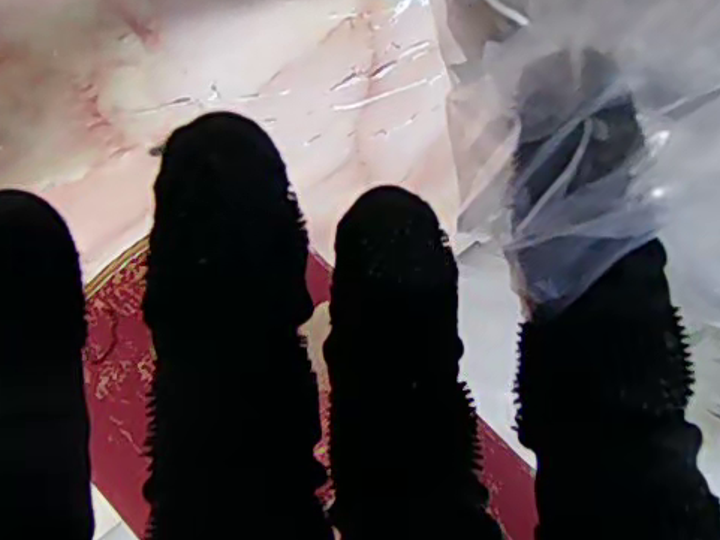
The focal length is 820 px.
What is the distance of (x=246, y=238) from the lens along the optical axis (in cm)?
10.2

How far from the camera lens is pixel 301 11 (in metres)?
0.211

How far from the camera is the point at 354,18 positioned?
0.780 feet

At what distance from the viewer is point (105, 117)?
181 mm

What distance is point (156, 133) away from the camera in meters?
0.200

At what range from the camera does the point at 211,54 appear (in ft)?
0.637

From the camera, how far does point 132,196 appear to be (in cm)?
21.3

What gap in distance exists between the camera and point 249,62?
8.26 inches

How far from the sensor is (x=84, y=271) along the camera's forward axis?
8.85 inches
